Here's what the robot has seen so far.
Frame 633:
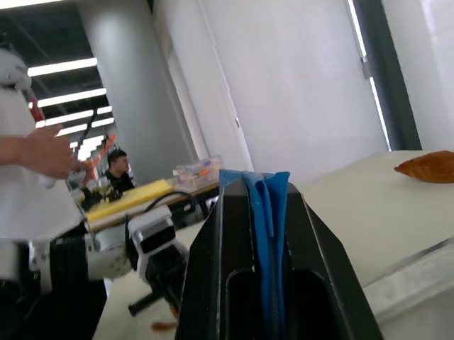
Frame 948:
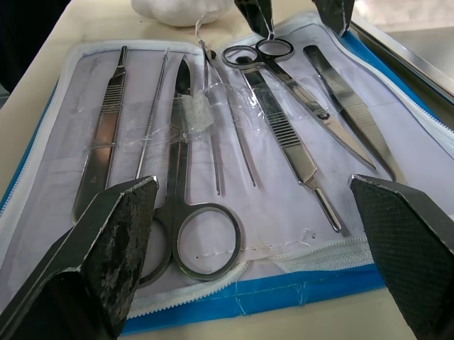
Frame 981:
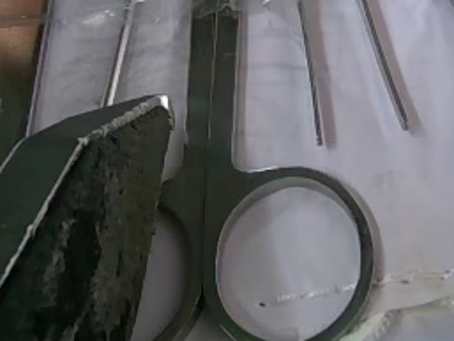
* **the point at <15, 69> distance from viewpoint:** 12.1 centimetres.
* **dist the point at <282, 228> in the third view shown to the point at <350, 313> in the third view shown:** 1.7 centimetres.
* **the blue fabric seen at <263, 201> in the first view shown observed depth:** 7.1 centimetres.
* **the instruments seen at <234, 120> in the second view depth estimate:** 13.5 centimetres.
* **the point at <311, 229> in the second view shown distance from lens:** 9.6 centimetres.
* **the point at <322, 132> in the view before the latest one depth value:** 12.7 centimetres.
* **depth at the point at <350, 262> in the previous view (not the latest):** 8.6 centimetres.
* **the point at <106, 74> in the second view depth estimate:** 16.5 centimetres.
